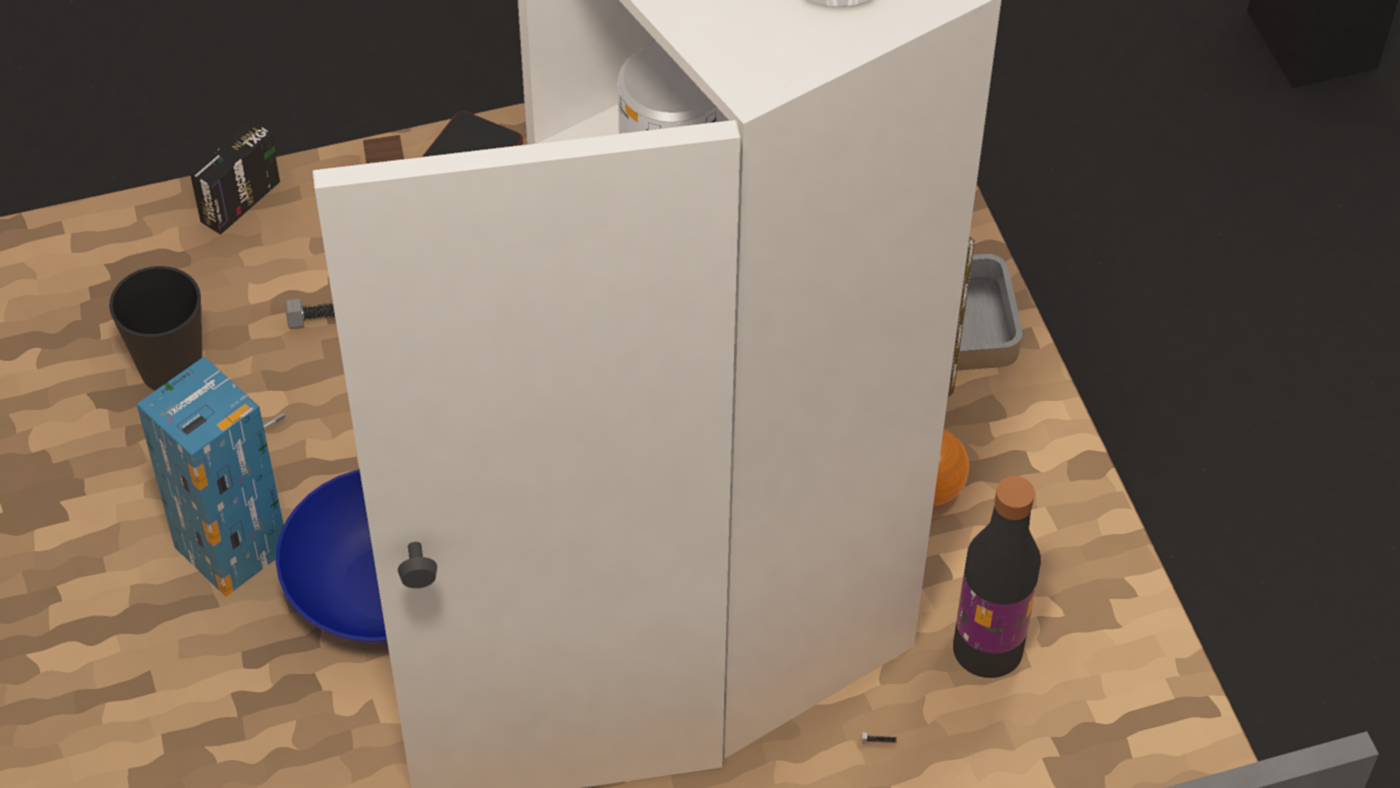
1. Could you work out the distance between point (1343, 203) and the box seen at (235, 177) in meters? Tell me briefly.
1.78 metres
2. Work out how far point (987, 618) is from the bottle seen at (999, 585). [meters] Answer in a sentence.
The distance is about 0.05 metres.
3. Depth estimate for the bottle seen at (999, 585), please. [meters] Tell me briefly.
About 2.16 metres from the camera.
4. i need the depth for the cup seen at (159, 321)
[meters] Tell me briefly.
Maybe 2.45 metres.
5. Along the viewing direction, how far away is point (461, 223) in meters? Tell me briefly.
Depth: 1.63 metres.
6. Measure the cup seen at (159, 321) to point (461, 223), straight line. [meters] Tell me briefly.
About 0.90 metres apart.
7. Which has the larger distance to the camera, point (1343, 203) or the box seen at (235, 177)? Answer in a sentence.
My answer is point (1343, 203).
8. Distance of point (672, 706) from the lens in meters? Answer in a sentence.
It's about 2.13 metres away.
